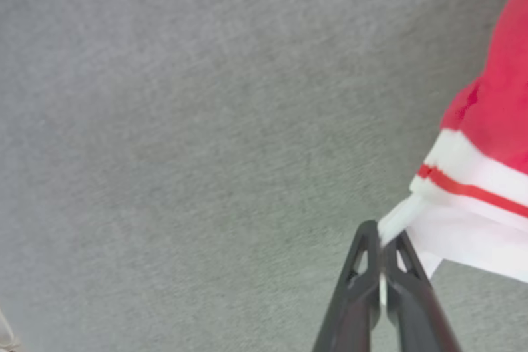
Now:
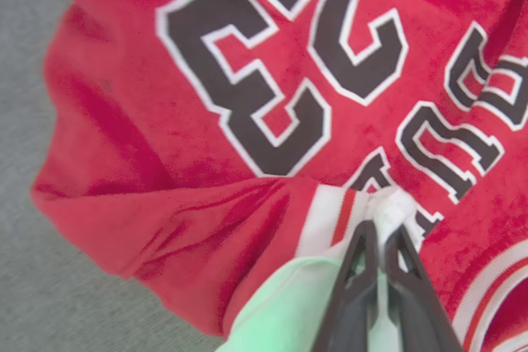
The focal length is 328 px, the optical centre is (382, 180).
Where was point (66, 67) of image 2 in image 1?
out of view
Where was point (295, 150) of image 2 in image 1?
out of view
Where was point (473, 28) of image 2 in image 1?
out of view
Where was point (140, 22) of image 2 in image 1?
out of view
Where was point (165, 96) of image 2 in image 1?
out of view
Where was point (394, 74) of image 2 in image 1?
out of view
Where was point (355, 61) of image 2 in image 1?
out of view
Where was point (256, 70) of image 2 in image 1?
out of view
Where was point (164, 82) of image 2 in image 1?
out of view
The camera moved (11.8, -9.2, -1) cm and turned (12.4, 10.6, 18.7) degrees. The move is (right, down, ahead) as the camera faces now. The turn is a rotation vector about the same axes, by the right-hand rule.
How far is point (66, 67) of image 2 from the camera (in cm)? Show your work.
Match in image 1: out of view, so can't triangulate
Depth ≈ 12.8 cm
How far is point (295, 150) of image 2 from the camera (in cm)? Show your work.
Match in image 1: out of view, so can't triangulate
Depth ≈ 15.1 cm
